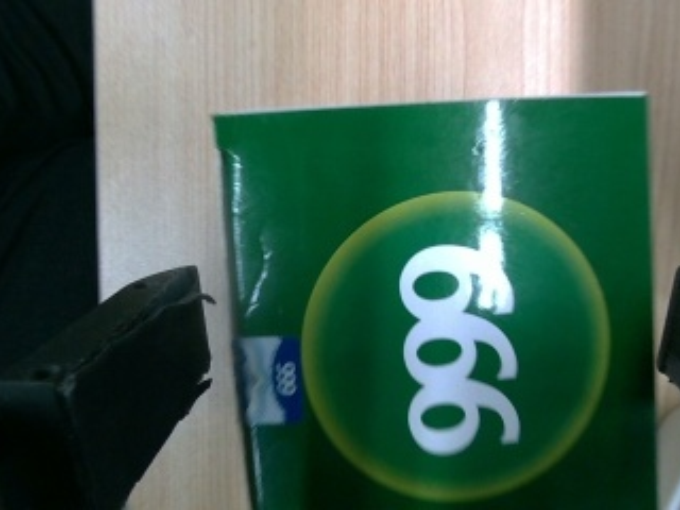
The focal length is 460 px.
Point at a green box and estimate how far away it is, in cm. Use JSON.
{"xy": [370, 192], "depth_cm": 7.8}
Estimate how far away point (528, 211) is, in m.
0.079
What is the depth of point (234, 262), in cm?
7.8
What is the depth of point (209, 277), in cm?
15.1
